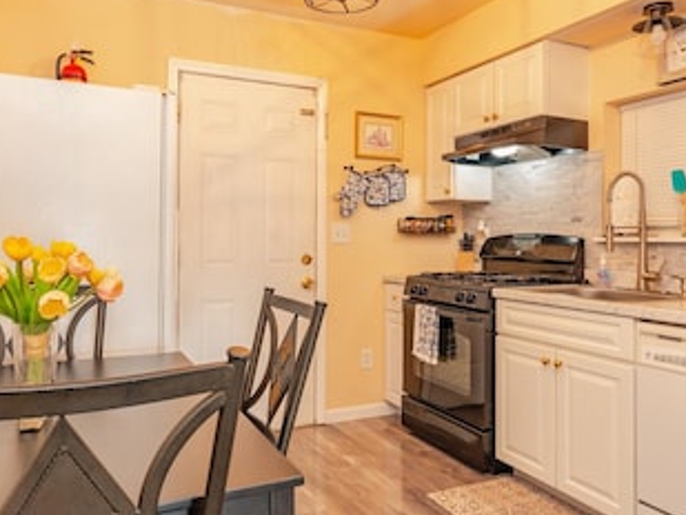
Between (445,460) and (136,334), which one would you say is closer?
(136,334)

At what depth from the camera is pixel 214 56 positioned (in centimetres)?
342

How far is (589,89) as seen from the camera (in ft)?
10.4

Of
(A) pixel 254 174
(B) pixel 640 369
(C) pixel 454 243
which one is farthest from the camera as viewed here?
(C) pixel 454 243

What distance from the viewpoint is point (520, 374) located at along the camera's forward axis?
274 cm

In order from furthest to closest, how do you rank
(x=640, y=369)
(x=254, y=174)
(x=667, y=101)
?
(x=254, y=174)
(x=667, y=101)
(x=640, y=369)

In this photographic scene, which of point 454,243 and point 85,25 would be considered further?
point 454,243

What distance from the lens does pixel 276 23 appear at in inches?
141

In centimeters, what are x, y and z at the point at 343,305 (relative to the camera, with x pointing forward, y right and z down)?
(379, 1, 29)

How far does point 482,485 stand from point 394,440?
2.42ft

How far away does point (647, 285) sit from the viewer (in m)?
2.81

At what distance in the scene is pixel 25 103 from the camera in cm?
234

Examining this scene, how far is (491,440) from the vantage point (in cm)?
287

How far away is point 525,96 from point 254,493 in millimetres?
2689

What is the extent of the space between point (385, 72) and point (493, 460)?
250 cm

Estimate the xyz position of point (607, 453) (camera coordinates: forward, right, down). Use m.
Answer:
(2.29, 1.02, 0.75)

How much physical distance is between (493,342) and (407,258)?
4.01 ft

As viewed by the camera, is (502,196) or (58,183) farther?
(502,196)

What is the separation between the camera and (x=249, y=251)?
3511mm

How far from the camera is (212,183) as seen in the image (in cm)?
341

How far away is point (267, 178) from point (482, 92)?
1.39 meters

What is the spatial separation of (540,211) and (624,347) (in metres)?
1.46

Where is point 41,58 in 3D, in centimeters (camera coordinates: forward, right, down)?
(304, -155, -103)
